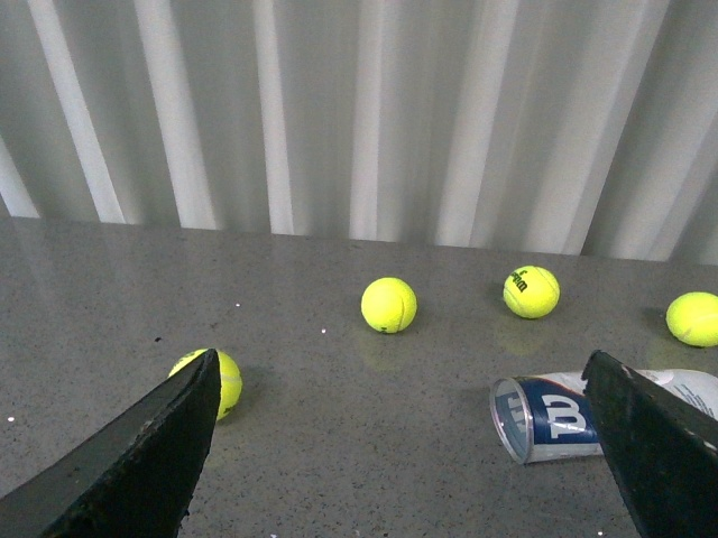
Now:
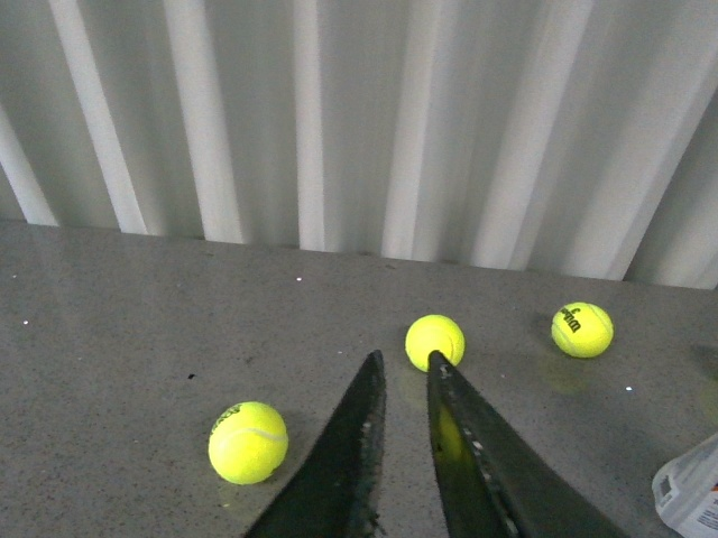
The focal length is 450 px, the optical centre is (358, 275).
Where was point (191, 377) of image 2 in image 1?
[157, 340]
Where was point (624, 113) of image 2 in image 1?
[564, 92]
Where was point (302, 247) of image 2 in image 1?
[273, 231]
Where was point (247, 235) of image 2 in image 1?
[220, 222]
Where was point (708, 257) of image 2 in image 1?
[656, 228]
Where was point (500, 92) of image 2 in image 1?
[448, 75]
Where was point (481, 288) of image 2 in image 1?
[442, 263]
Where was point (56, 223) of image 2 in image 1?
[38, 215]
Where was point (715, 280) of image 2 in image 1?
[667, 253]
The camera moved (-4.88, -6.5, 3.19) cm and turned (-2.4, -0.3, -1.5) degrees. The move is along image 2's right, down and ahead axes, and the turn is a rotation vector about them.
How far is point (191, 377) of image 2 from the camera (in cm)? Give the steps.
Same point in image 1: (157, 340)
Lens distortion: small
With the camera's turn undone = (157, 340) rotated by (2.4, 0.3, 1.5) degrees = (159, 316)
Shift in y = 316 − 377 = -61 px
Pixels from centre = 316 − 275 = 41 px
Depth = (focal length × move down − pixels from centre × move ahead) / shift = (450 × (-6.5) − 41 × 3.19) / (-61) = (-2925 − 130.79) / (-61) = -3055.79 / (-61) = 50.1 cm
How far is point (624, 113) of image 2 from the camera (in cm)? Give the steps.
Same point in image 1: (564, 92)
Lens distortion: small
With the camera's turn undone = (564, 92) rotated by (2.4, 0.3, 1.5) degrees = (576, 75)
Shift in x = 576 − 624 = -48 px
Pixels from centre = 576 − 358 = 218 px
Depth = (focal length × move right − pixels from centre × move ahead) / shift = (450 × (-4.88) − 218 × 3.19) / (-48) = (-2196 − 695.42) / (-48) = -2891.42 / (-48) = 60.2 cm
